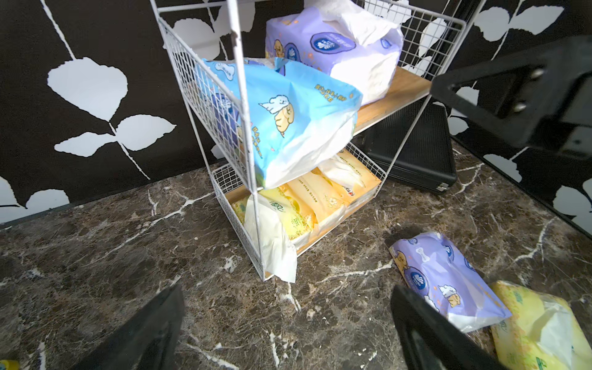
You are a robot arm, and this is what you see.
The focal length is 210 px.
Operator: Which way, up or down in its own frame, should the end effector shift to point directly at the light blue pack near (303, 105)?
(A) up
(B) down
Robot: (A) up
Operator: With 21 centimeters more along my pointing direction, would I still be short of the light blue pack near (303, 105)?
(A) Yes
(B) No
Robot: (B) No
